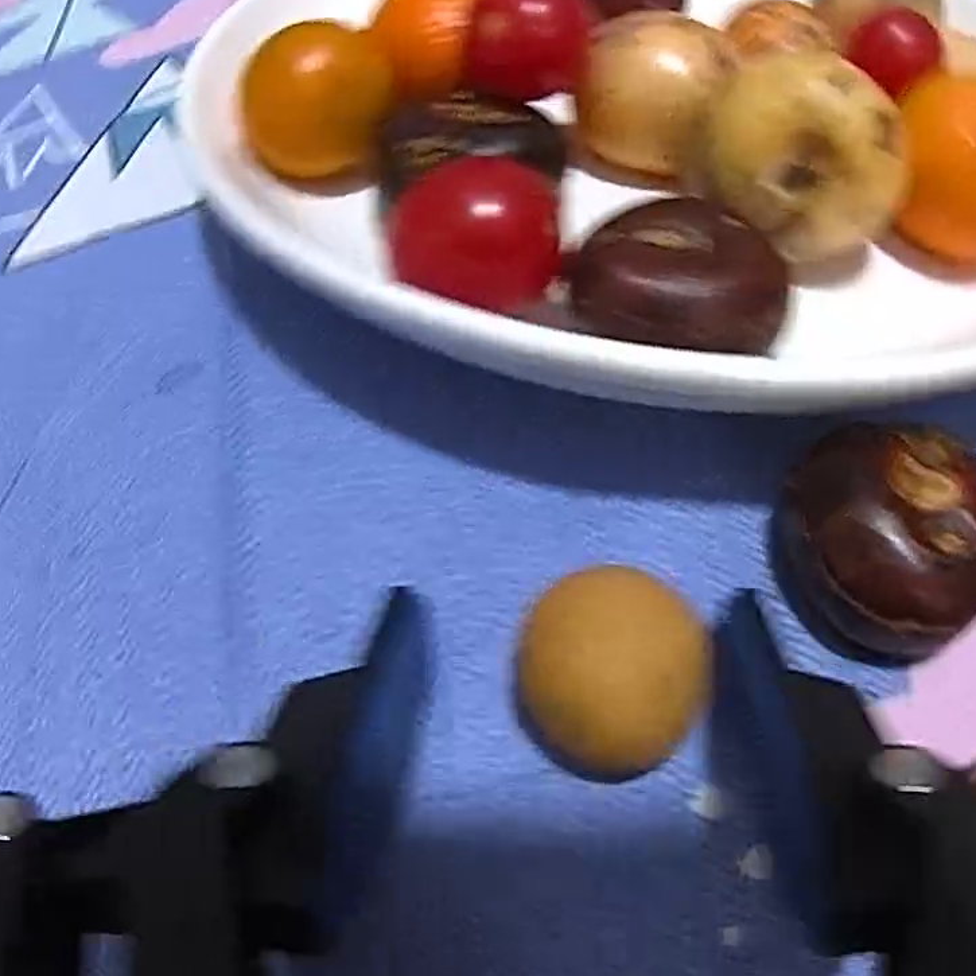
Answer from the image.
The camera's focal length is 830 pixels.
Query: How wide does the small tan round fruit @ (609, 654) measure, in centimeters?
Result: 2.7 centimeters
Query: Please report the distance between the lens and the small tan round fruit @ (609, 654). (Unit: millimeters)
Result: 103 millimeters
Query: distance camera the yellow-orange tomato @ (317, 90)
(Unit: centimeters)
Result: 16.7 centimeters
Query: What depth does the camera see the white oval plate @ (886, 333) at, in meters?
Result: 0.166 meters
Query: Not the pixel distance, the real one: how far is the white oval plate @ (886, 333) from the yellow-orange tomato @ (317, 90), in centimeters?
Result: 13.4 centimeters
